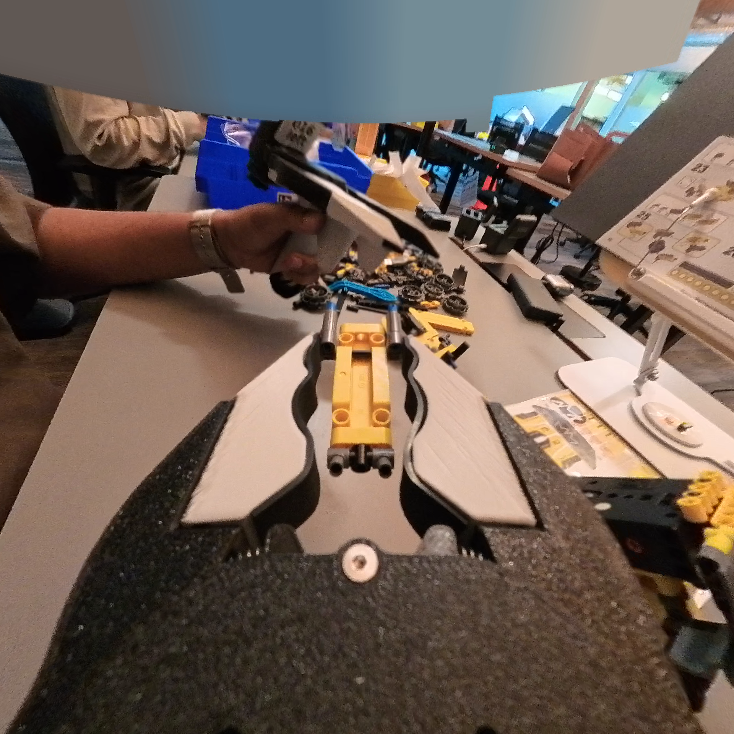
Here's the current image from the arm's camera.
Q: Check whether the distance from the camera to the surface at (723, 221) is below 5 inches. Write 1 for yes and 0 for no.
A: 0
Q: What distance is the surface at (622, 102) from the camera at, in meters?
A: roughly 4.984 meters
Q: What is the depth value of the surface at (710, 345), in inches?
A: roughly 10.5 inches
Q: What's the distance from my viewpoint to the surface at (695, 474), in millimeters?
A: roughly 314 millimeters
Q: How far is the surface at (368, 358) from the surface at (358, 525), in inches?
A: roughly 5.1 inches
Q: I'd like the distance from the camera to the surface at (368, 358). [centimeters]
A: roughly 14.6 centimeters
